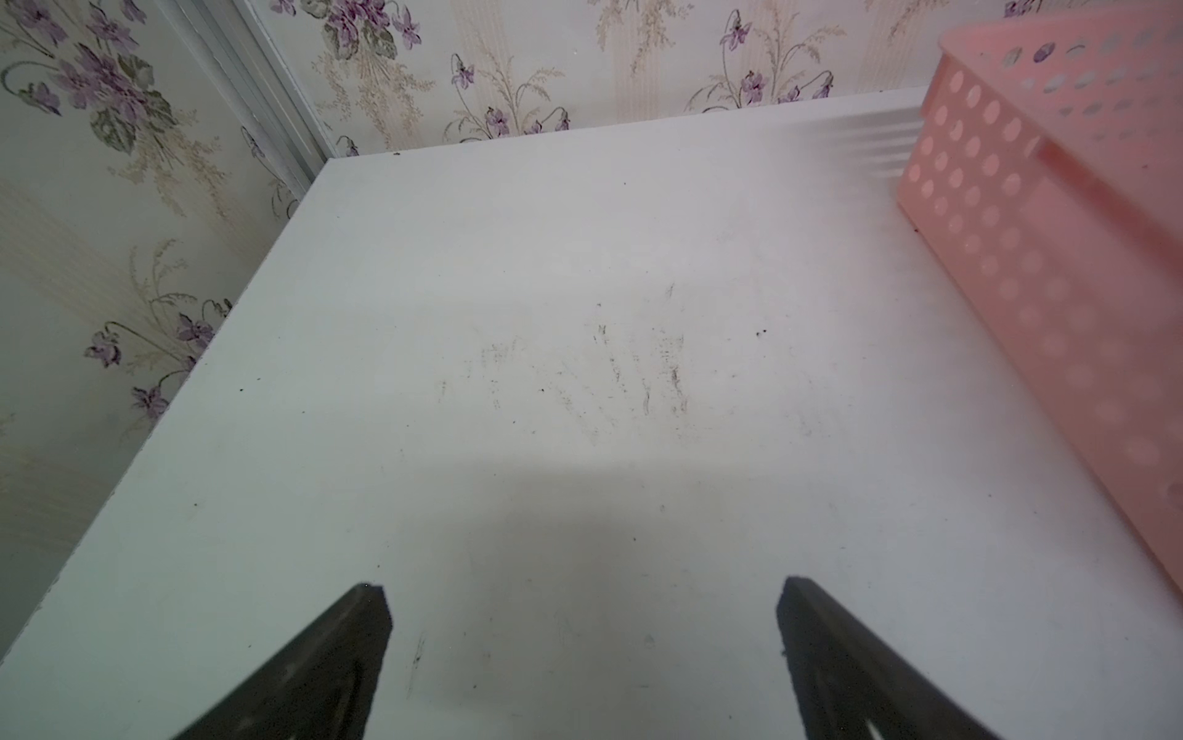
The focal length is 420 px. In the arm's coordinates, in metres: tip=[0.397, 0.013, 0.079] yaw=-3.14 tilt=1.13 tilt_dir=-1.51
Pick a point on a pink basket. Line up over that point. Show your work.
Pink basket: pixel (1041, 186)
Going straight down, the gripper lands at: (610, 640)
Offset right in the image: about 0.184 m
Offset up in the image: about 0.136 m
Image right, in the arm's axes = (cos(yaw), sin(yaw)) = (cos(-3.14), sin(-3.14)) = (-1.000, -0.002)
Image up, in the arm's axes = (-sin(yaw), cos(yaw)) = (0.002, -1.000)
Move = offset right * image right + offset up * image up = 0.184 * (-1.000, -0.002) + 0.136 * (0.002, -1.000) = (-0.184, -0.136) m
Goal = tip + move = (0.397, 0.013) + (-0.184, -0.136) = (0.213, -0.123) m
Distance to move = sqrt((-0.184)^2 + (-0.136)^2) = 0.229 m
Lined up already (within 0.02 m)? 0.229 >= 0.02, so no
